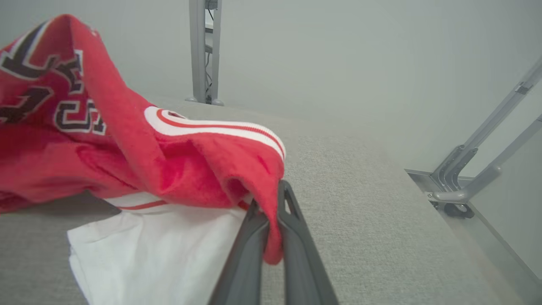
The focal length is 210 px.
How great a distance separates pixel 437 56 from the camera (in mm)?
566

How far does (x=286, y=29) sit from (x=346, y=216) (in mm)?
501

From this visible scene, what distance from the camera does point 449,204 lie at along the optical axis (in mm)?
781

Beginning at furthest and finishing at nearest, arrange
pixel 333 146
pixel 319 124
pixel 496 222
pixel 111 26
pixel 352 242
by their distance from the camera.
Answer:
pixel 496 222 → pixel 111 26 → pixel 319 124 → pixel 333 146 → pixel 352 242

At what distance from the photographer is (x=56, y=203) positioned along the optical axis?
14.9 centimetres

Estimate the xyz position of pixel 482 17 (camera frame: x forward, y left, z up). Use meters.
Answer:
(0.501, -0.550, 0.397)

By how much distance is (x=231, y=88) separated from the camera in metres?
0.609

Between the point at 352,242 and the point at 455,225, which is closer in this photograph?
the point at 352,242

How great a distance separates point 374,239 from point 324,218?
0.167ft

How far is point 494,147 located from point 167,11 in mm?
1156

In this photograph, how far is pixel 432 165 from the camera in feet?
2.762

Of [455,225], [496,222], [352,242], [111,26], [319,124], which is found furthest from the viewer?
[455,225]

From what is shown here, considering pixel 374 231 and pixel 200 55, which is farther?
pixel 200 55

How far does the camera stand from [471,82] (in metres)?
0.614

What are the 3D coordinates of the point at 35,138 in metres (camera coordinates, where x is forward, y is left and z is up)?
(0.128, 0.152, 0.020)

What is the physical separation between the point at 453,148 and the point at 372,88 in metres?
0.456

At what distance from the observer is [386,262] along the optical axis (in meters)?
0.182

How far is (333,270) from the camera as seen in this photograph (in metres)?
0.165

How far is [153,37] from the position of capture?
1.643ft

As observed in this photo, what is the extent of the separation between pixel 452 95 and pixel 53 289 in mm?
931

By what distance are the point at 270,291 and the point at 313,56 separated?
580 millimetres

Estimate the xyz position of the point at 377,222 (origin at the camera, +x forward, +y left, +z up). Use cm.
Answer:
(21.6, -11.2, -5.5)

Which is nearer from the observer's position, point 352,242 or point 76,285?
point 76,285
